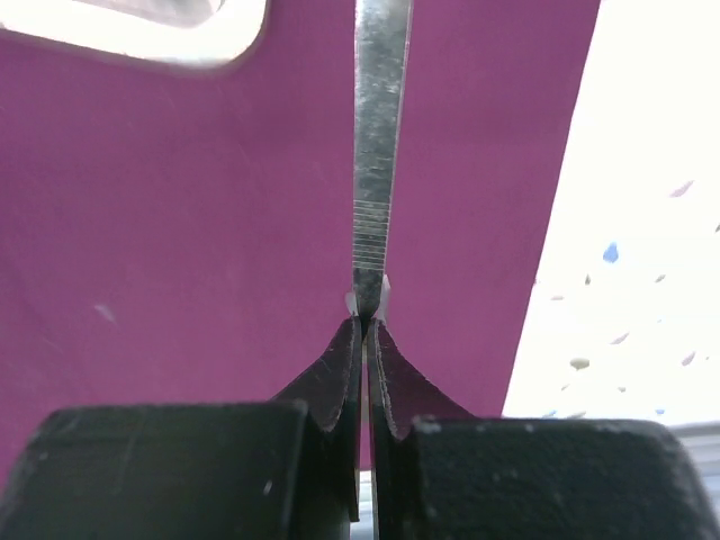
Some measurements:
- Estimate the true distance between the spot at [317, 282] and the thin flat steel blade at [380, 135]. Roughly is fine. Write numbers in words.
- eighteen centimetres
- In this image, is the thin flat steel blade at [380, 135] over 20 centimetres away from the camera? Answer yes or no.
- no
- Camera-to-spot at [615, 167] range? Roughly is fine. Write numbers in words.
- twenty-five centimetres
